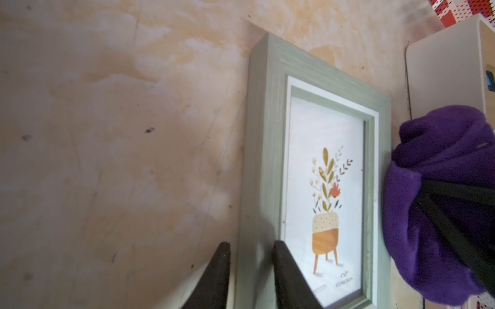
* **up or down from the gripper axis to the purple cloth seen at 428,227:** down
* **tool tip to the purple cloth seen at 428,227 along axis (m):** 0.04
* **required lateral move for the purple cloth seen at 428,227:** right
